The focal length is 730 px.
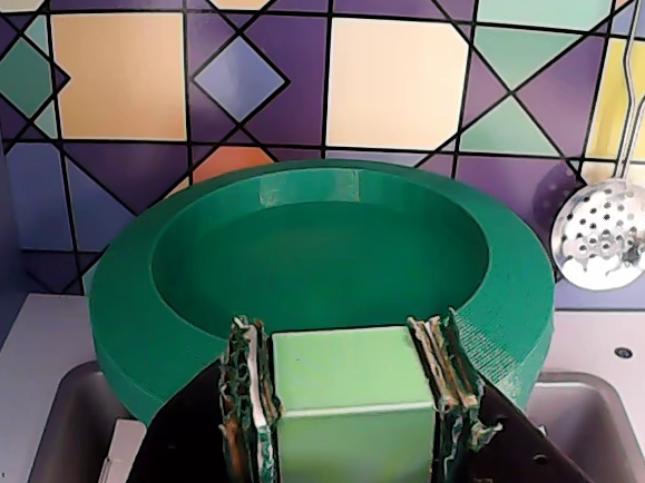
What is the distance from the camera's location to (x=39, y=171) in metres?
0.32

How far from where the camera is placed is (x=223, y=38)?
0.29 m

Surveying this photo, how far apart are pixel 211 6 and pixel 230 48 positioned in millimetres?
18

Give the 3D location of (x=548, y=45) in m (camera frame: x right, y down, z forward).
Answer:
(0.093, -0.081, 0.291)

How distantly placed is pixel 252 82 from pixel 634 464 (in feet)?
0.70

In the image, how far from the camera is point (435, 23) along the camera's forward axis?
0.29 meters

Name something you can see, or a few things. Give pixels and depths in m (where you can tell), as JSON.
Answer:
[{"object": "grey sink", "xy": [78, 437]}, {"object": "lid", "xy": [316, 248]}, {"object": "white counter", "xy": [33, 358]}, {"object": "skimmer", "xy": [611, 235], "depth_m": 0.312}]

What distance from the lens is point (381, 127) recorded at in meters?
0.31

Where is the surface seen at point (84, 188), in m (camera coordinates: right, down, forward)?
(-0.106, -0.023, 0.323)

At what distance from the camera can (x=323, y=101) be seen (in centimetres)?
30.2

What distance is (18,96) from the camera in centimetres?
30.3

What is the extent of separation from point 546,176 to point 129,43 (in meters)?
0.19

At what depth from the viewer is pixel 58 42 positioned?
0.954 ft

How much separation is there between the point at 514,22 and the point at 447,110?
1.78 inches

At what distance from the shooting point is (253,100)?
0.30 meters
